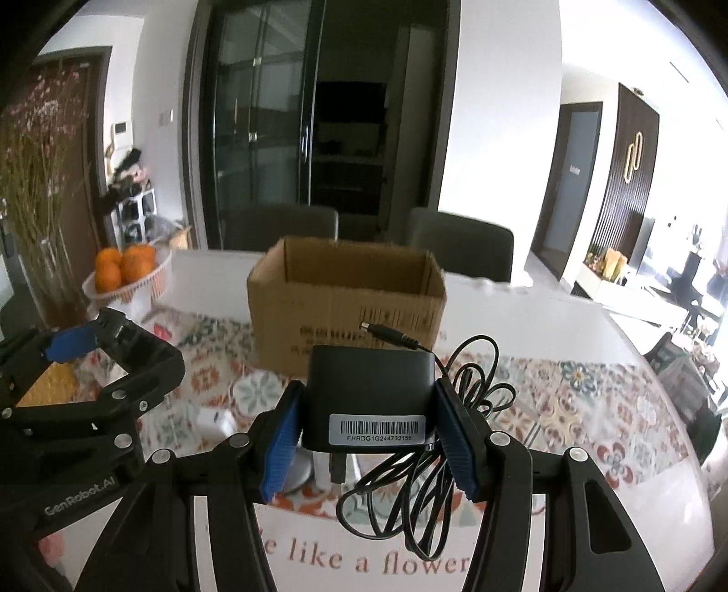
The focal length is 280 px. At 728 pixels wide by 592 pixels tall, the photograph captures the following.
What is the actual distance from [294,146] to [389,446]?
1.655 metres

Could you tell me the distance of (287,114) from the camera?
123.9 cm

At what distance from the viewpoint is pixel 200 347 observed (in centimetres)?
41.2

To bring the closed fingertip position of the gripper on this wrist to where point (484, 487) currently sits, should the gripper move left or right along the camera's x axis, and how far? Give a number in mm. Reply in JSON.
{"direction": "right", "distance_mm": 30}

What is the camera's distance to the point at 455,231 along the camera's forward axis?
82.5 cm

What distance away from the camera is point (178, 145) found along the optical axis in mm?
1227

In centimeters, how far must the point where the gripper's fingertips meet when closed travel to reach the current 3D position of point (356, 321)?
19.2

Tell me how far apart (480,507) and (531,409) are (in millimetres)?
184

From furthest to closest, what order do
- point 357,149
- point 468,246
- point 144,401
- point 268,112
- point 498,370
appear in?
point 357,149
point 268,112
point 468,246
point 498,370
point 144,401

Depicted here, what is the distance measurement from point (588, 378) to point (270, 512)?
56.6cm

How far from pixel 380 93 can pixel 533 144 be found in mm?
904

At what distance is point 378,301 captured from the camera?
30.2 centimetres

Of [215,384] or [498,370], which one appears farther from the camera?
[498,370]

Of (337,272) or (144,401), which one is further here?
(337,272)

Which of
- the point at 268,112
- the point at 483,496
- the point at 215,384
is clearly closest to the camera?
the point at 483,496

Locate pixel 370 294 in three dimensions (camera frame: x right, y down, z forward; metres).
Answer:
(0.002, -0.020, 0.298)

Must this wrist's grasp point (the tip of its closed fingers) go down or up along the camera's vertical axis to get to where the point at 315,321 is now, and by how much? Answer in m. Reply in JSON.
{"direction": "up", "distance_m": 0.027}

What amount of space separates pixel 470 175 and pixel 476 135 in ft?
0.726

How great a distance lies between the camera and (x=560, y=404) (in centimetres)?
36.4

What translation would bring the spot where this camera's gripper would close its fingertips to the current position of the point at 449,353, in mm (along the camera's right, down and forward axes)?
(136, 30, 327)

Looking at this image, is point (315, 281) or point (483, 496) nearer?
point (483, 496)

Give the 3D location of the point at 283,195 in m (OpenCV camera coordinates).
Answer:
(-0.506, -0.710, 1.525)

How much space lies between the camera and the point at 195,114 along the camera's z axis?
115.2cm

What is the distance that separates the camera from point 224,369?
0.381 metres

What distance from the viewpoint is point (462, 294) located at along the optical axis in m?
0.623

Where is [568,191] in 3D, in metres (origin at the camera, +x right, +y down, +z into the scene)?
(2.532, -1.542, 2.613)

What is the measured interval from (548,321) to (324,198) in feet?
5.100
